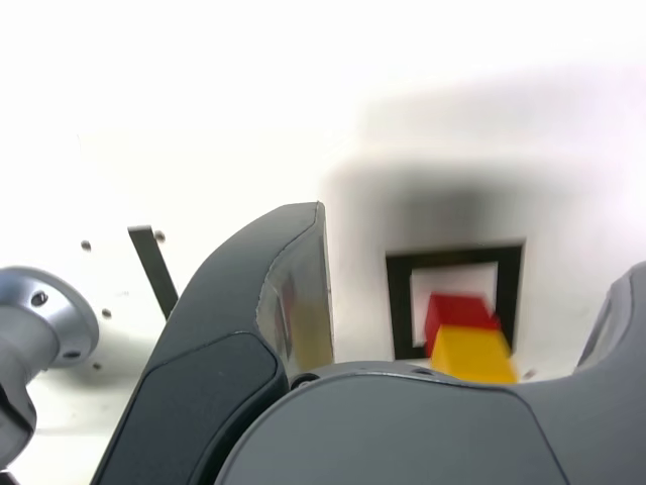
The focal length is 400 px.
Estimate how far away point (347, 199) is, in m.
0.27
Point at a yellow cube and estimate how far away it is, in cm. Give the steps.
Position in the image: (470, 354)
Edges: (433, 351), (510, 357)
Apparent span = √((510 - 433)² + (357 - 351)²) = 77 px
True span ≈ 4.7 cm
Distance = focal length · true span / apparent span = 400 · 4.7 / 77 = 24.4 cm
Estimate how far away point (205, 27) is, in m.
0.23
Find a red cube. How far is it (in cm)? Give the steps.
Position in the image: (459, 309)
Edges: (424, 327), (486, 302)
Apparent span = √((486 - 424)² + (327 - 302)²) = 67 px
True span ≈ 4.9 cm
Distance = focal length · true span / apparent span = 400 · 4.9 / 67 = 29.3 cm
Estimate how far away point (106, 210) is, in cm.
29.4
